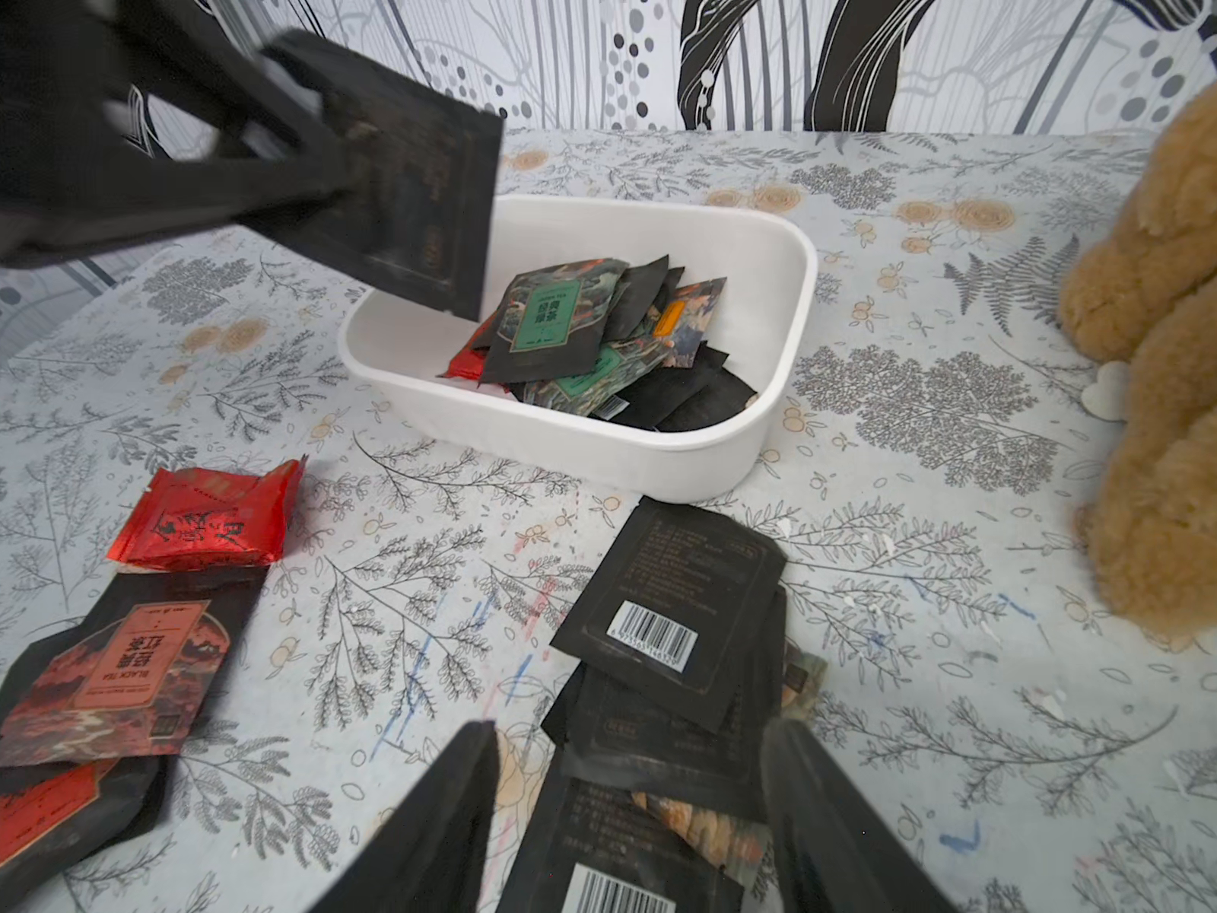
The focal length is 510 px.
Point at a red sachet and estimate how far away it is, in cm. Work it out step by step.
Position in the image: (209, 518)
Edges: (126, 523), (291, 511)
Apparent size = sqrt((291 - 126)**2 + (523 - 511)**2) = 165 px
Physical size ~ 8.9 cm
Depth = focal length * physical size / apparent size = 510 * 8.9 / 165 = 27.5 cm
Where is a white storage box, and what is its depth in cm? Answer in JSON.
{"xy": [402, 340], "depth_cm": 31.6}
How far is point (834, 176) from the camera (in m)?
0.42
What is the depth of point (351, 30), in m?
0.58
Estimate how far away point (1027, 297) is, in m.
0.31
